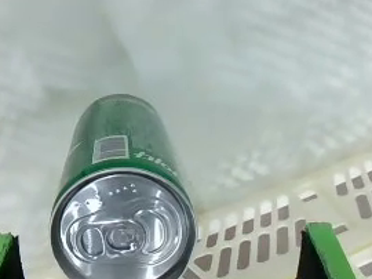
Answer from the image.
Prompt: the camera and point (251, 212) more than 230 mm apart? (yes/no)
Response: Yes.

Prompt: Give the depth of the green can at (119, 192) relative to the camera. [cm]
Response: 16.5 cm.

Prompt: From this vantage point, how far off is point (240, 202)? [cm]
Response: 31.7 cm.

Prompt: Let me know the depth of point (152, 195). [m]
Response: 0.167 m.

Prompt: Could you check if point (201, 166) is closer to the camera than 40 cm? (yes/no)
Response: Yes.

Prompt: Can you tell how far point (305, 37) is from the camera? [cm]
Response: 29.3 cm.

